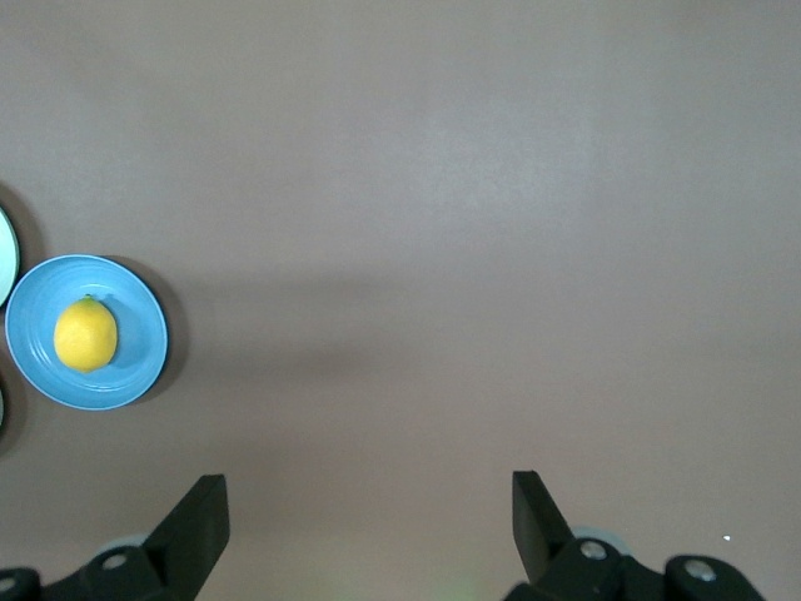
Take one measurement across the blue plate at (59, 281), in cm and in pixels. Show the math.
Actual size: about 19.5 cm
Edges: (86, 256), (86, 408)
Apparent size = 408 - 256 = 152 px
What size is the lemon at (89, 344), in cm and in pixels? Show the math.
Actual size: about 8.0 cm
Edges: (70, 305), (101, 367)
Apparent size = sqrt((101 - 70)^2 + (367 - 305)^2) = 69 px
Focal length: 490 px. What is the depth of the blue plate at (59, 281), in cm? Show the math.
Depth = focal length * actual size / apparent size = 490 * 19.5 / 152 = 62.9 cm
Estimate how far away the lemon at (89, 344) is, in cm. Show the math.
Depth = focal length * actual size / apparent size = 490 * 8.0 / 69 = 56.8 cm
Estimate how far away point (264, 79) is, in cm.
56.7
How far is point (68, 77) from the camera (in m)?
0.567
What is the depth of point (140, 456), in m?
0.649
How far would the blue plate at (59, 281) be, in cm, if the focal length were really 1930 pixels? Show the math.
Depth = focal length * actual size / apparent size = 1930 * 19.5 / 152 = 247.6 cm
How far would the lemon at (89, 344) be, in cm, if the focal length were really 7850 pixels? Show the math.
Depth = focal length * actual size / apparent size = 7850 * 8.0 / 69 = 910.1 cm
